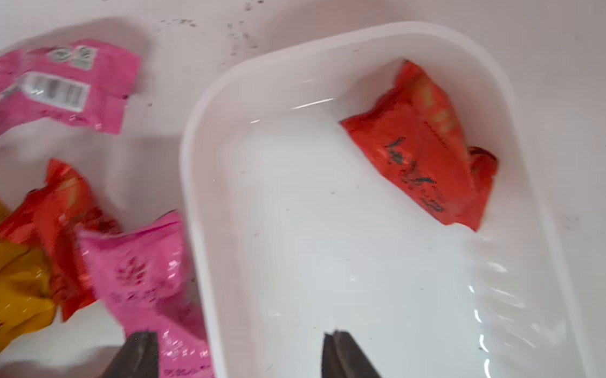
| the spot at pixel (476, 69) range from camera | 0.200 metres |
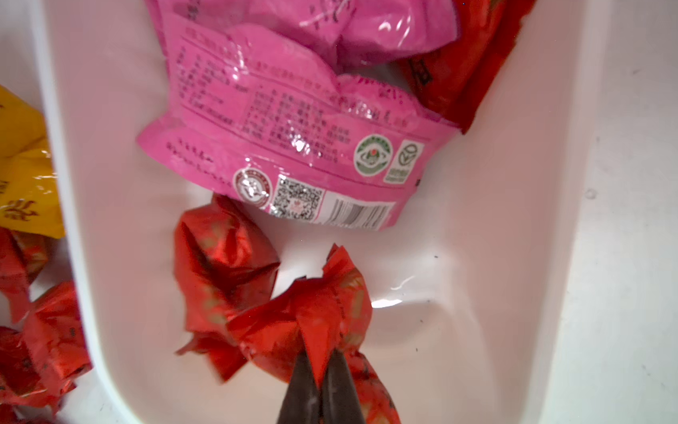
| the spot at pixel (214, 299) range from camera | 0.115 metres |
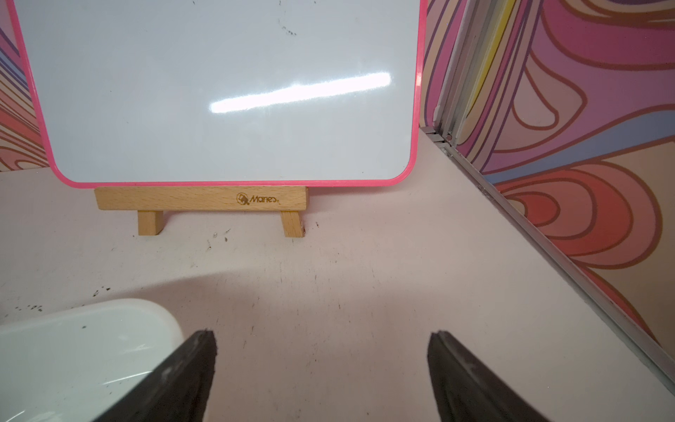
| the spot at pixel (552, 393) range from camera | 0.156 metres |
